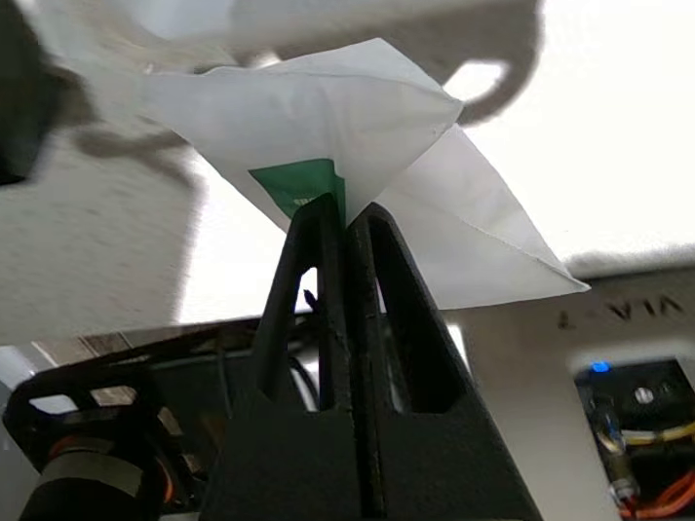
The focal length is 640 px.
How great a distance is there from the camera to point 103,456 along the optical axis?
407 mm

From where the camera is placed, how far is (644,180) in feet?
0.759

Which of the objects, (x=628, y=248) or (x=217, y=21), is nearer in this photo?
(x=217, y=21)

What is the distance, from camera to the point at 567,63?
19.7cm

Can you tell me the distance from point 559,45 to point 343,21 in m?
0.065

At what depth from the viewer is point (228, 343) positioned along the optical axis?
0.399 meters

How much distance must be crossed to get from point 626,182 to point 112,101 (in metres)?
0.179

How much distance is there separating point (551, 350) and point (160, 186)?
21.9 cm

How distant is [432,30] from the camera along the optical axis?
188mm

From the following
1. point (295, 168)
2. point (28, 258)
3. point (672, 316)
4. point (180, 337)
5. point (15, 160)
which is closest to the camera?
point (295, 168)

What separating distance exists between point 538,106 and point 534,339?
169mm

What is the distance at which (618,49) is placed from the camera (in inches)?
7.65

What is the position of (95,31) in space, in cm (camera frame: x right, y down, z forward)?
(-7.6, -6.9, 18.2)

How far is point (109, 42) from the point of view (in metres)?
0.185

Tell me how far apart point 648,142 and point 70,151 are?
19.7 centimetres

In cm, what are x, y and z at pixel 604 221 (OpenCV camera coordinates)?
(9.6, -1.5, 24.6)

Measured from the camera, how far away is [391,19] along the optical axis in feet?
0.608

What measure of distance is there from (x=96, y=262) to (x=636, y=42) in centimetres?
21.0

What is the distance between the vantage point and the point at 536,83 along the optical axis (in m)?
0.202

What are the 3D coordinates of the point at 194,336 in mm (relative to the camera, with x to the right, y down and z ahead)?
(-100, 49, 403)

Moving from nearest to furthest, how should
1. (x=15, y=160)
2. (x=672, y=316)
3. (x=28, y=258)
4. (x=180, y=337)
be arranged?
(x=15, y=160) → (x=28, y=258) → (x=672, y=316) → (x=180, y=337)

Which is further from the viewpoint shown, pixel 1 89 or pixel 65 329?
pixel 65 329

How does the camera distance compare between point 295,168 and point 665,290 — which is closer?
point 295,168
